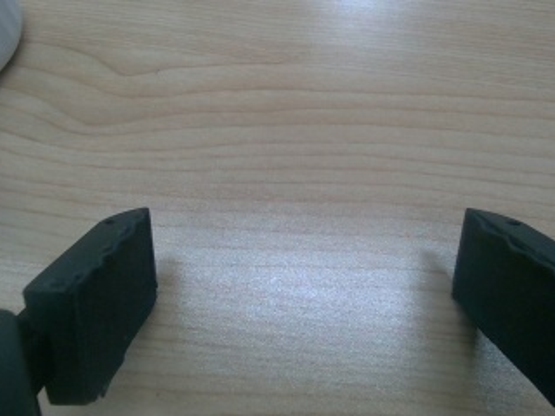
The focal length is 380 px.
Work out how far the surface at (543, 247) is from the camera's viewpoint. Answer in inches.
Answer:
about 3 in
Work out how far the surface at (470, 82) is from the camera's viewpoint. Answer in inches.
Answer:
about 6 in
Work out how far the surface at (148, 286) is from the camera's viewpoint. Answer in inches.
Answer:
about 3 in
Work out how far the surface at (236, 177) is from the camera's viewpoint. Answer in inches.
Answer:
about 5 in
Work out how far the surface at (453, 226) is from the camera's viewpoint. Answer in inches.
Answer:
about 4 in
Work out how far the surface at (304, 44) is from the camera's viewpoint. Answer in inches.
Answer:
about 6 in
